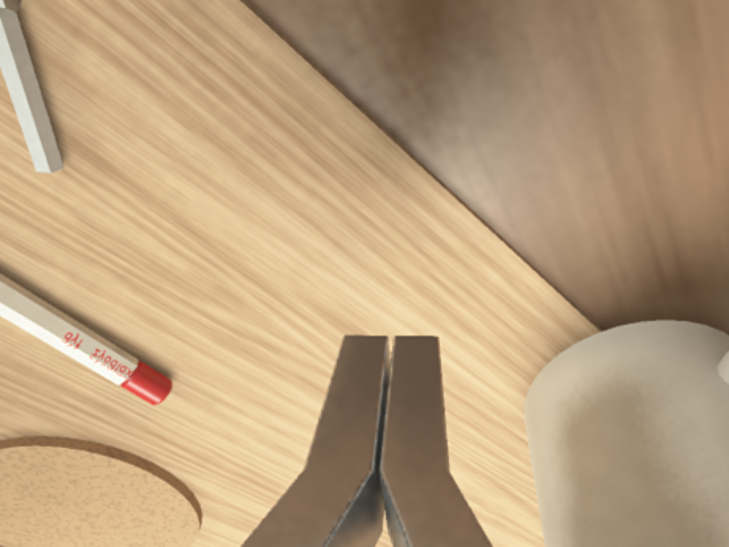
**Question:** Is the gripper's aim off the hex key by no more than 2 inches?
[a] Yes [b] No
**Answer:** b

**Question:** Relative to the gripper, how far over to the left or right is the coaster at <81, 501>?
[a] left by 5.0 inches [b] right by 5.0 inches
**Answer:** a

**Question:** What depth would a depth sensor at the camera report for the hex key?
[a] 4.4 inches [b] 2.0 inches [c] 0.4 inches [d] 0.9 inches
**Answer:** a

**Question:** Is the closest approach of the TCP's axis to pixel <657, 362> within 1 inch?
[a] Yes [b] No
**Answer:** b

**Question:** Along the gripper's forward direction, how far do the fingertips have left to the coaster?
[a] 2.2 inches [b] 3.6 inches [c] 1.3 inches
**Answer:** c

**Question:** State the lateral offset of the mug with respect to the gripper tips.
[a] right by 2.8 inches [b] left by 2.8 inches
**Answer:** a

